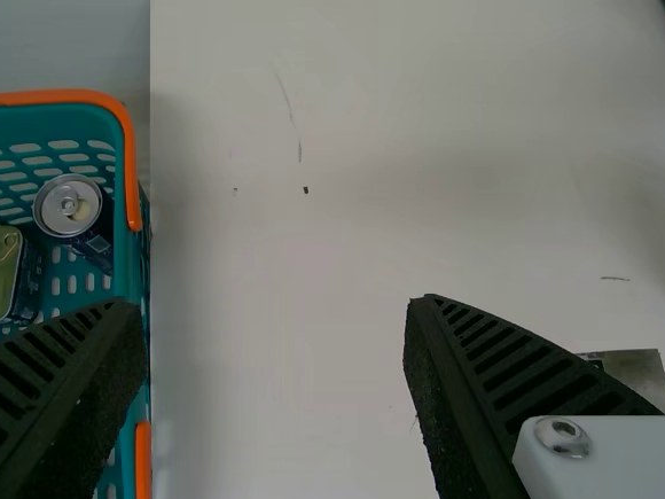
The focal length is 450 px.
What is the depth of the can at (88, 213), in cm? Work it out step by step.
Actual size ≈ 5.1 cm
Opposite edges: (66, 245), (103, 192)
Size in pixels = sqrt((103 - 66)^2 + (245 - 192)^2) = 65 px
Distance = focal length * actual size / size in pixels = 450 * 5.1 / 65 = 35.3 cm
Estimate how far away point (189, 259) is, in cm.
35.3
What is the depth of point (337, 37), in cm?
41.0
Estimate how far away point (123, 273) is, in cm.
28.4
